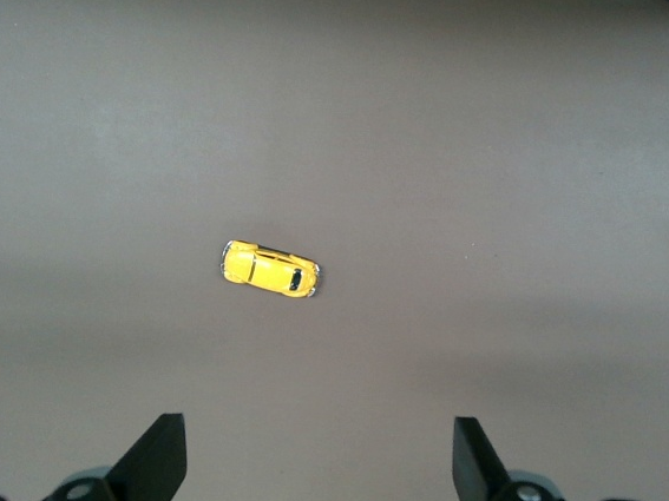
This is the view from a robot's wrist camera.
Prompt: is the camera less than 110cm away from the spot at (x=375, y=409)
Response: Yep.

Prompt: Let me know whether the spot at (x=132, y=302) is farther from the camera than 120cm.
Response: Nope.

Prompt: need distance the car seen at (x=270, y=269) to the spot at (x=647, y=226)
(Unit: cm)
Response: It comes to 43.2cm.

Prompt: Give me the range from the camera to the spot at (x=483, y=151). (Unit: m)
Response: Looks like 0.512m.

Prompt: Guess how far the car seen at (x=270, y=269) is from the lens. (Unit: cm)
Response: About 50.3cm.

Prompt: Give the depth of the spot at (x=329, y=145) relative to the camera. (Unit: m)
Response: Roughly 0.522m.

